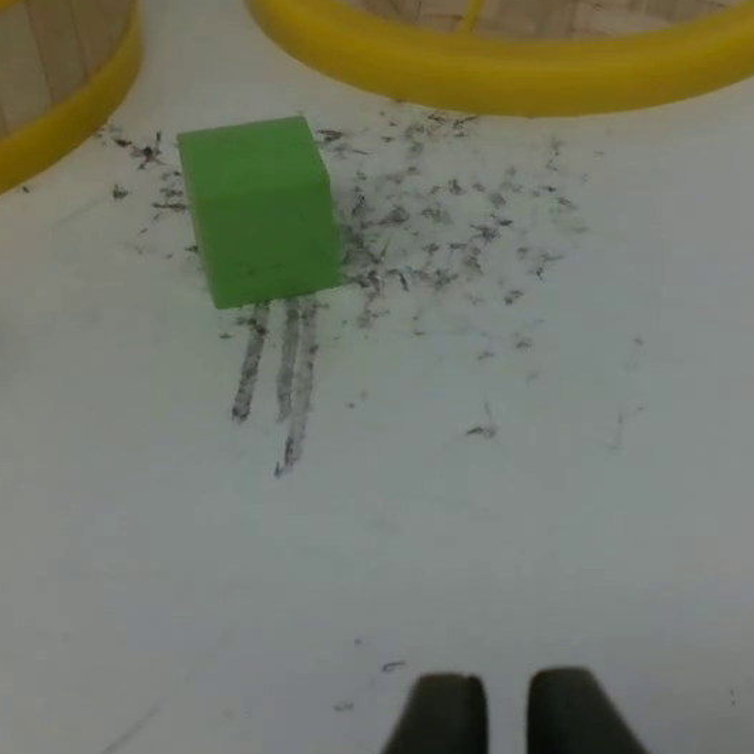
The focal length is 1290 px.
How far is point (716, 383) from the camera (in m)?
0.313
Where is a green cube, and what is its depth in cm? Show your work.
Position in the image: (261, 199)
Edge pixels: (247, 123), (277, 297)
Size in pixels = √((277 − 247)² + (297 − 123)²) = 177 px
Real size ≈ 4.5 cm
Depth = focal length × real size / size in pixels = 1290 × 4.5 / 177 = 32.8 cm
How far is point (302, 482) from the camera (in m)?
0.292
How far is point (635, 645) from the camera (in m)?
0.257
